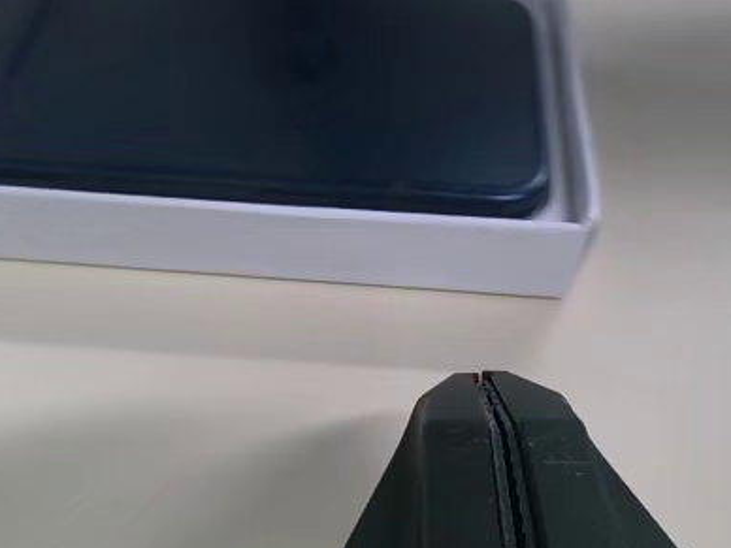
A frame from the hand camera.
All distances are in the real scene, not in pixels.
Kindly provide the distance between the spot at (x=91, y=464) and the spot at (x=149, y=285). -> About 3.8 centimeters
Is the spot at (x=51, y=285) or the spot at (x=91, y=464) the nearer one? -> The spot at (x=91, y=464)
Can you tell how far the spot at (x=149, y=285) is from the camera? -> About 14.5 centimeters
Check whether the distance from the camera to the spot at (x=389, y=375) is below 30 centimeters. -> Yes
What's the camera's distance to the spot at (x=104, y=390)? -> About 13.0 centimeters
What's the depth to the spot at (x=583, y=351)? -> About 14.0 centimeters
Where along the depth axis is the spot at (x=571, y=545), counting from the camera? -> About 6.1 centimeters
